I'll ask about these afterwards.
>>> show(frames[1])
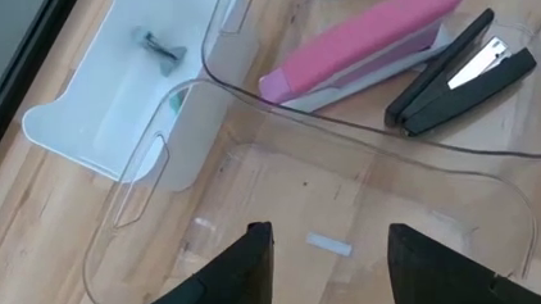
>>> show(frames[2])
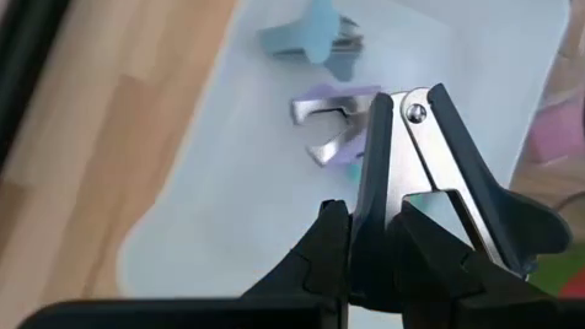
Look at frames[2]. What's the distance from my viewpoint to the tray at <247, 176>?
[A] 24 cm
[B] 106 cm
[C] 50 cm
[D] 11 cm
A
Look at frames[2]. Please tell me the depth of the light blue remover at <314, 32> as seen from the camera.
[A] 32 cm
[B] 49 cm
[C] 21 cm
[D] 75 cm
C
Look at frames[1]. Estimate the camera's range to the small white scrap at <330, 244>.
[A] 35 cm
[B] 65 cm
A
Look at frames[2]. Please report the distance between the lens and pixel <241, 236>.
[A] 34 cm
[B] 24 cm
B
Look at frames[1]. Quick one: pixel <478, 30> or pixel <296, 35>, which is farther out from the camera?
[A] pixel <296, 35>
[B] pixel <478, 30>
A
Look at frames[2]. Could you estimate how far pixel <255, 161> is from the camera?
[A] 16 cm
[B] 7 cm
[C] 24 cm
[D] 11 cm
C
